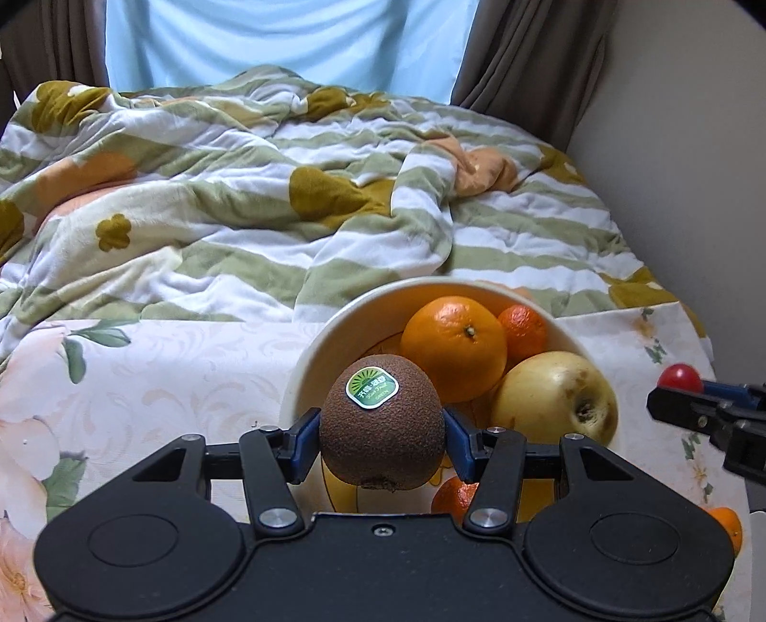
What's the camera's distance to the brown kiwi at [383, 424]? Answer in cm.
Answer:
About 11.7 cm
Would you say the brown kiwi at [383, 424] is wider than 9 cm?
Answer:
No
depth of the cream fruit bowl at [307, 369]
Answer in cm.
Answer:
About 16.7 cm
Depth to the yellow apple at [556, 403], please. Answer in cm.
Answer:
About 14.9 cm
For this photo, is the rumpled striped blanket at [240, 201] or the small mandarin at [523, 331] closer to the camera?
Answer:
The small mandarin
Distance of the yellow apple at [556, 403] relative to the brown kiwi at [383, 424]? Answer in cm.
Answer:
About 8.5 cm
